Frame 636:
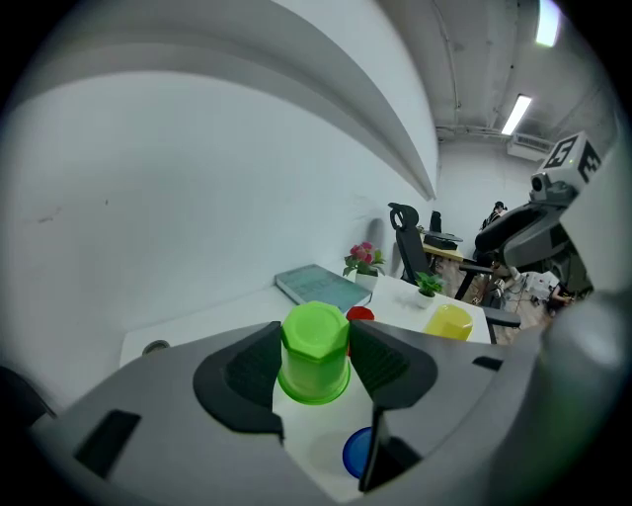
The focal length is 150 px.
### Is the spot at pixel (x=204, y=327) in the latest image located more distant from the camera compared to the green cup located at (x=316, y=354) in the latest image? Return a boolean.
true

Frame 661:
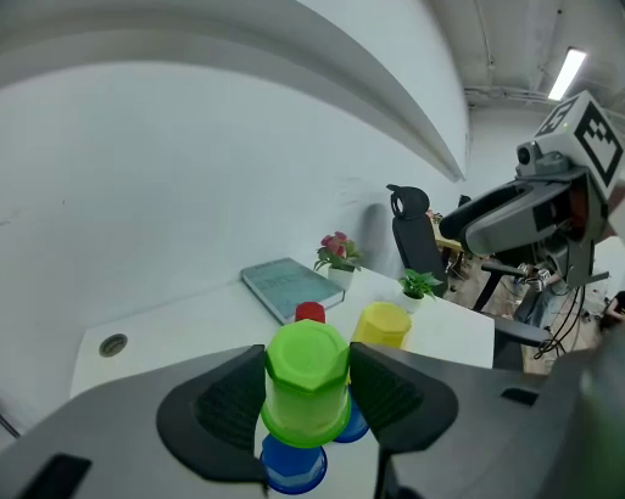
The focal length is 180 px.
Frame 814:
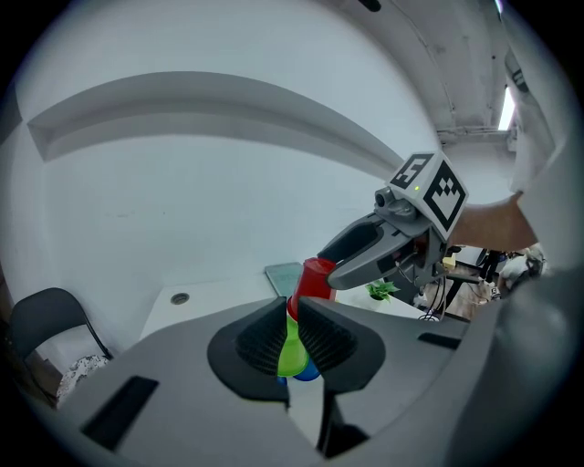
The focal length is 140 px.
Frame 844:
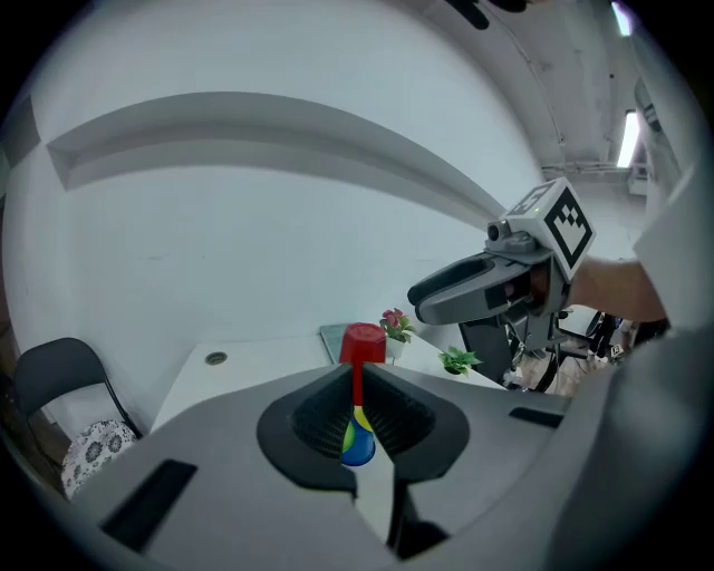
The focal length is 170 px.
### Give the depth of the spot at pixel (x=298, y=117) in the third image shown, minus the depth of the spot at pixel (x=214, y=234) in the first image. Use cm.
19.6 cm

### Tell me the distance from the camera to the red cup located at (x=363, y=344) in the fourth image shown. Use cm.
15.5 cm

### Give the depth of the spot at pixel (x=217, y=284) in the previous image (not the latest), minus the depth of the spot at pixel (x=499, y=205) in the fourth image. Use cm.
-35.0 cm

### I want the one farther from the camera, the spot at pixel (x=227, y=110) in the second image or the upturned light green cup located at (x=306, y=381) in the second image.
the spot at pixel (x=227, y=110) in the second image

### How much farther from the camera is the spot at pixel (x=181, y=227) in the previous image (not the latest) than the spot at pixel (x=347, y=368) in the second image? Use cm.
32.9 cm

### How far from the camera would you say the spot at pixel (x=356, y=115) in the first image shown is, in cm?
53.5 cm

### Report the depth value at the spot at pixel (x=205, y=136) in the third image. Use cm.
39.0 cm

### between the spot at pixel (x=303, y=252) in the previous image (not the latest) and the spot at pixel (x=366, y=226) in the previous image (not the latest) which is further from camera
the spot at pixel (x=303, y=252) in the previous image (not the latest)

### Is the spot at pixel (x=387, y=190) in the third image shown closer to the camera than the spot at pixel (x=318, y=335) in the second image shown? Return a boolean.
false

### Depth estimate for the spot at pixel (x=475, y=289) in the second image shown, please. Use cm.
219.7 cm

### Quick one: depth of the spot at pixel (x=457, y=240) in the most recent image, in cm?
89.8 cm

